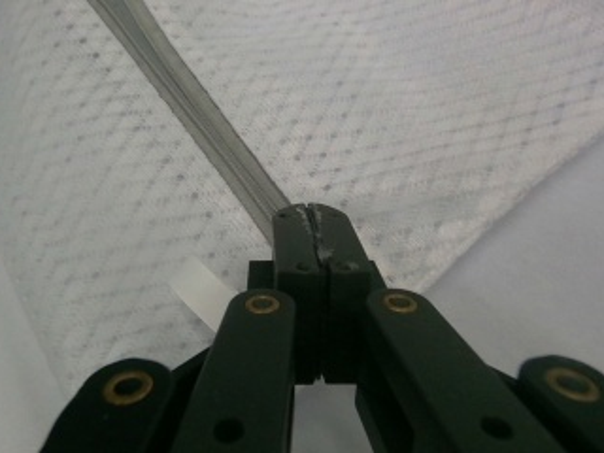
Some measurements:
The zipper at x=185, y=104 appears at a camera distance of 13.1 cm.
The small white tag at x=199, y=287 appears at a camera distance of 9.2 cm.
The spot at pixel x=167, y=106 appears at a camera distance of 12.8 cm.
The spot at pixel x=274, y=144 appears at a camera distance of 12.6 cm.
